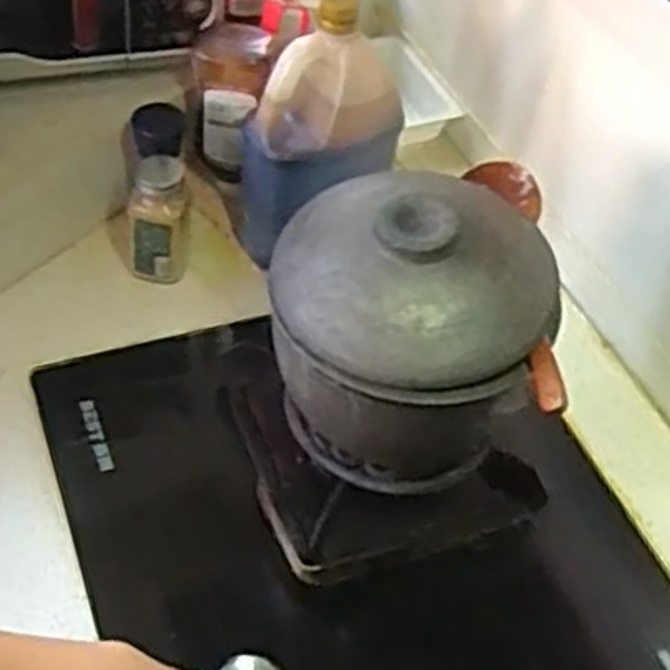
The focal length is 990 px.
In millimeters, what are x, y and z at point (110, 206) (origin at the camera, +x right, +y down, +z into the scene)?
(-217, -123, 933)

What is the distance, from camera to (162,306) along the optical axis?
887 millimetres

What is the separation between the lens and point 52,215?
90.0 centimetres

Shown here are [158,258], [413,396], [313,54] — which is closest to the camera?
[413,396]

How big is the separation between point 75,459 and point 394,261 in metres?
0.323

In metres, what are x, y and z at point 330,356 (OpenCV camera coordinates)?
(-0.005, 0.013, 0.623)

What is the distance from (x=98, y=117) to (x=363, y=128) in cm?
26.2

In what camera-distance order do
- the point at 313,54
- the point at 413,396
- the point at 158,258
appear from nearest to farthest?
the point at 413,396 → the point at 313,54 → the point at 158,258

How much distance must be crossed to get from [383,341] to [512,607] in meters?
0.255

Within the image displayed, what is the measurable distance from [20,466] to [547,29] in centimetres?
59.7

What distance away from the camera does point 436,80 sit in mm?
1097

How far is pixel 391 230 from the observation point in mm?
634

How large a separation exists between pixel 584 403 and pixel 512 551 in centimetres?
17.4

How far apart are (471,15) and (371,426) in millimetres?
533

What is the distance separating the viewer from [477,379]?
2.031ft

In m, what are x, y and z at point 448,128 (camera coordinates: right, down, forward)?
(0.119, -0.223, 1.089)

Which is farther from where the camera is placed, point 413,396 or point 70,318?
point 70,318

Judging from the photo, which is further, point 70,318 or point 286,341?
point 70,318

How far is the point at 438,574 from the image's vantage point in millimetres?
764

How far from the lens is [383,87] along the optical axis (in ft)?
2.787

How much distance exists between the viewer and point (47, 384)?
80.6 centimetres

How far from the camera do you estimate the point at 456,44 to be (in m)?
1.045

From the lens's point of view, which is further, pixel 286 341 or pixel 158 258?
pixel 158 258
